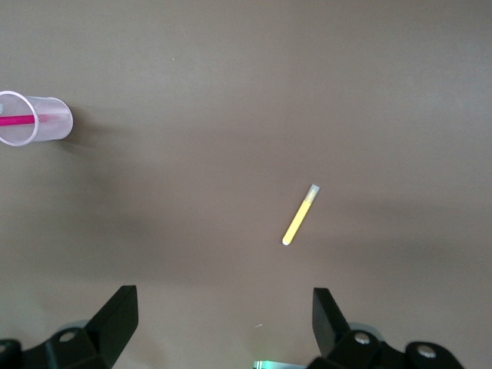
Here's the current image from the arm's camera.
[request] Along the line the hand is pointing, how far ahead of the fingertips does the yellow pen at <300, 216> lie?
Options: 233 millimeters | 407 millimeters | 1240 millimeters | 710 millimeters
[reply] 407 millimeters
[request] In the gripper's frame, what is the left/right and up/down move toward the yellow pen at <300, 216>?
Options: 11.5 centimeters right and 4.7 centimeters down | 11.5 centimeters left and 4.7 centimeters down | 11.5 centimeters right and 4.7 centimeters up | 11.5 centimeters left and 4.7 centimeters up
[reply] 11.5 centimeters right and 4.7 centimeters down
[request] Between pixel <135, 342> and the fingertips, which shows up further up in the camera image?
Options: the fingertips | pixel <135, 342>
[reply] the fingertips
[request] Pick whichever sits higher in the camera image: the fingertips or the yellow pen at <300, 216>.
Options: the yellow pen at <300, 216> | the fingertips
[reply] the yellow pen at <300, 216>
